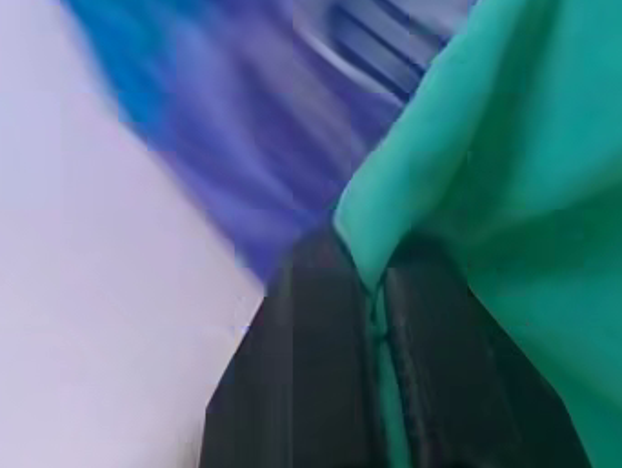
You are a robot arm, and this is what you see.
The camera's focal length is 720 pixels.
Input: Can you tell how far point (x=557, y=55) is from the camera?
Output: 8.8cm
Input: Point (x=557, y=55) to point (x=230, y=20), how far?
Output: 36.1cm
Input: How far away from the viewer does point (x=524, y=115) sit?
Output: 8.8cm
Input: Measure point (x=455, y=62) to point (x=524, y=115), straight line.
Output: 1.2cm
